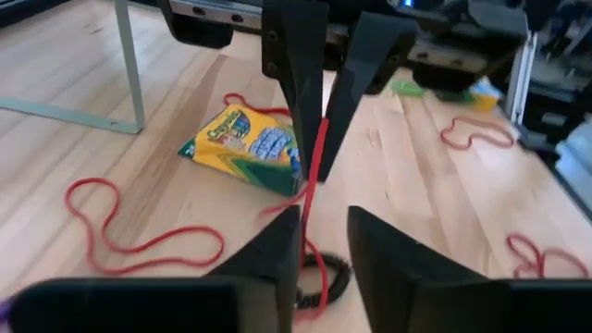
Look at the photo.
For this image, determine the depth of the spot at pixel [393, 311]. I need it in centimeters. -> 6.8cm.
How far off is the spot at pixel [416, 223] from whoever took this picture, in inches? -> 11.0in.
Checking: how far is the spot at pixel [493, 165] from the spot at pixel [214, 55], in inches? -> 15.9in.
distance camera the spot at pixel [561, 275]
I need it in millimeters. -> 270mm.
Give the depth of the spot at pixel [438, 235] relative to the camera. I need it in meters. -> 0.274m.
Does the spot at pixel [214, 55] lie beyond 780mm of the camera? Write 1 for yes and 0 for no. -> 0
